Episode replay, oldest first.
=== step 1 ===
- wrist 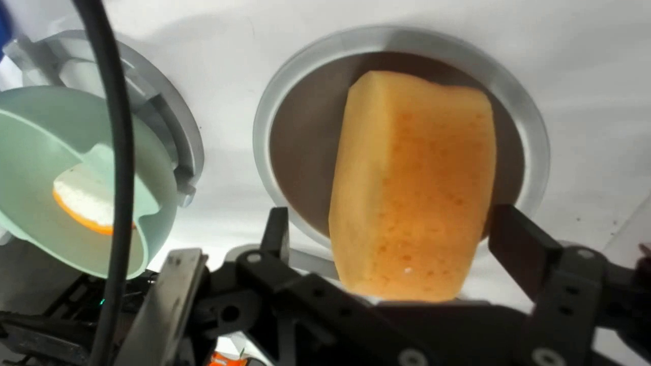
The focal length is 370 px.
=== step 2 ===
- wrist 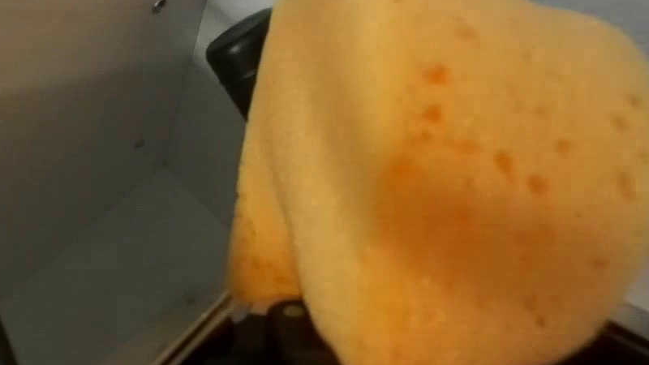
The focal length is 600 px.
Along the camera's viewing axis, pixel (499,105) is 9.5 cm out.
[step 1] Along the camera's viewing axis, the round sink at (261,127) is 22.6 cm out.
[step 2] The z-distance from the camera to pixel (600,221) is 9.6 cm.
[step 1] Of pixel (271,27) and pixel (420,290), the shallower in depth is pixel (420,290).
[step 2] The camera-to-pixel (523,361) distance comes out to 9.9 cm.
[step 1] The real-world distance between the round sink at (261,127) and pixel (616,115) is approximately 17.7 cm.
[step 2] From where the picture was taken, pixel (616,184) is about 9.7 cm away.
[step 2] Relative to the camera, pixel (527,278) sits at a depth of 9.6 cm.
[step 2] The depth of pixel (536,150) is 9.5 cm.
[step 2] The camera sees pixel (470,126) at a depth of 9.3 cm.
